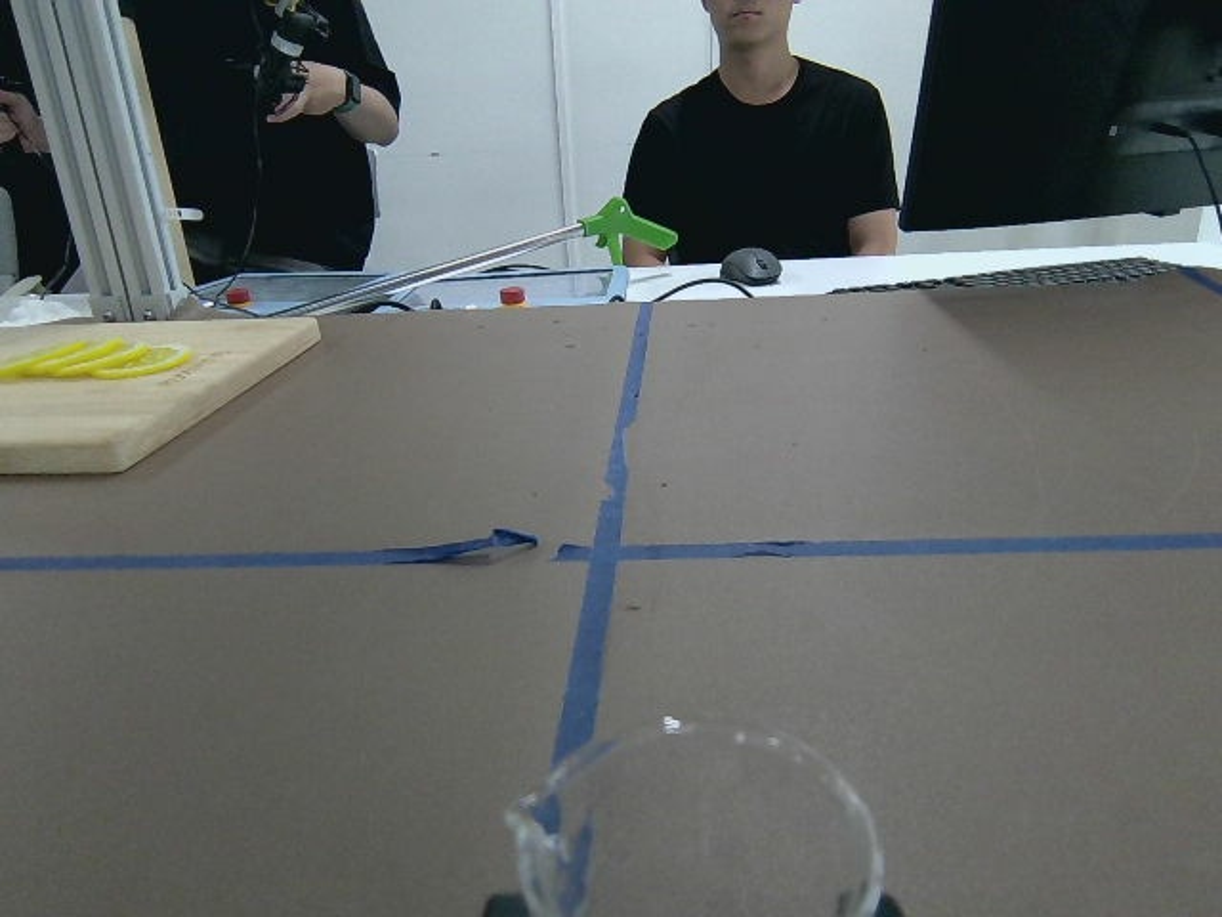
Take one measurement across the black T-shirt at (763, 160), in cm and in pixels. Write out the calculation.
Real size ≈ 47.0 cm
Endpoints: (629, 168), (892, 153)
Size in pixels = √((892 - 629)² + (168 - 153)²) = 263 px
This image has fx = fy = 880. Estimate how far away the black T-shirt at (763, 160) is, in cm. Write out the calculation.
Distance from the camera = focal length × real size / size in pixels = 880 × 47.0 / 263 = 157.3 cm
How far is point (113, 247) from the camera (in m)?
0.668
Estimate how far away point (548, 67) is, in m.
2.397
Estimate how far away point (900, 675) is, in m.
0.252
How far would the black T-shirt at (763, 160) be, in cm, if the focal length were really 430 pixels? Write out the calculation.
Distance from the camera = focal length × real size / size in pixels = 430 × 47.0 / 263 = 76.8 cm
